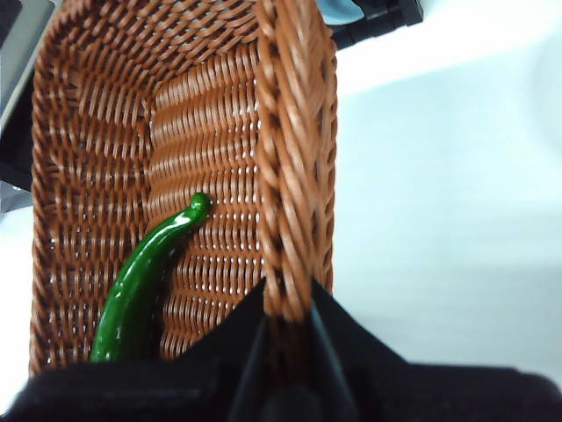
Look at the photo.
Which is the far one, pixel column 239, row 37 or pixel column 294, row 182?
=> pixel column 239, row 37
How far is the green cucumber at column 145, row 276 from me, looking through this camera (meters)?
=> 0.214 m
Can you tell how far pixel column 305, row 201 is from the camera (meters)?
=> 0.108 m
